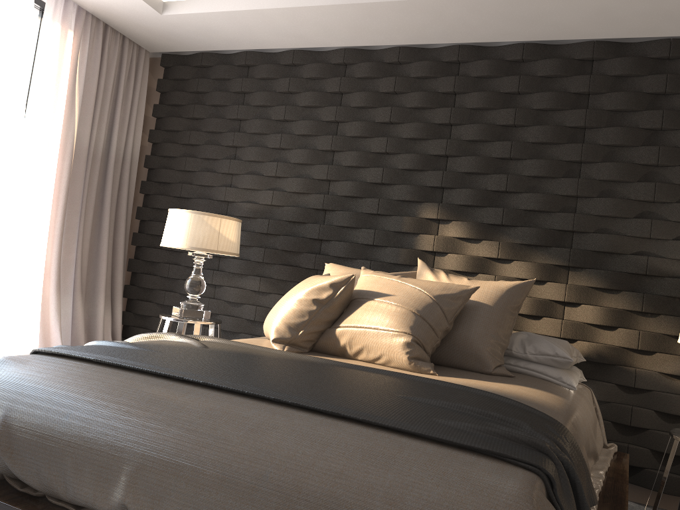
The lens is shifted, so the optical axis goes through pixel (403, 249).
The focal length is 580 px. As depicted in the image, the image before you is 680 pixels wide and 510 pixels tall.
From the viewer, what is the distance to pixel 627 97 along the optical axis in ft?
10.6

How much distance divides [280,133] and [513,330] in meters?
2.06

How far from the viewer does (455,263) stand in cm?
348

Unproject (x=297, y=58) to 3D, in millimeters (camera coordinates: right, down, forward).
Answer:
(-741, -1324, 4049)

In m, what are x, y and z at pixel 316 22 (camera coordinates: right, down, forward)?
(-0.54, -1.40, 3.60)

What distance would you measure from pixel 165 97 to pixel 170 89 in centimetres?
7

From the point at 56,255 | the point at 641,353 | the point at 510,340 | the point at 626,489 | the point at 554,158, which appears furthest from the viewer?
the point at 56,255

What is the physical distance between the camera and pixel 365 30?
3612 millimetres

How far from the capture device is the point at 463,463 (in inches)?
54.6

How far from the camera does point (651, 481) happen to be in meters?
2.99

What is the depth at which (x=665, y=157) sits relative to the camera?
10.3 ft

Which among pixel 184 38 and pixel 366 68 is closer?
pixel 366 68

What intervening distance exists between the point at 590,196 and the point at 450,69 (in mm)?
1189

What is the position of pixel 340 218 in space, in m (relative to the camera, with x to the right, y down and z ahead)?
(-0.41, -0.20, 3.79)

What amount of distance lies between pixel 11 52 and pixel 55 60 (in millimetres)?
346

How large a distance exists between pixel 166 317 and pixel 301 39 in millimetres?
1987

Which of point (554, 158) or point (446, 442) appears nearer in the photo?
point (446, 442)

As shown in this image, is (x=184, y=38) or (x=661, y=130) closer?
(x=661, y=130)

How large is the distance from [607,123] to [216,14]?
248cm

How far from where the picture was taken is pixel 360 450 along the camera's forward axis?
1403 mm

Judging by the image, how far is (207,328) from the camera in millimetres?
4079

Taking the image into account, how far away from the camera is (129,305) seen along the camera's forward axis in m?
4.40

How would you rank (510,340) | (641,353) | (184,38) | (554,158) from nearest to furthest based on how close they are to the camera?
(510,340), (641,353), (554,158), (184,38)
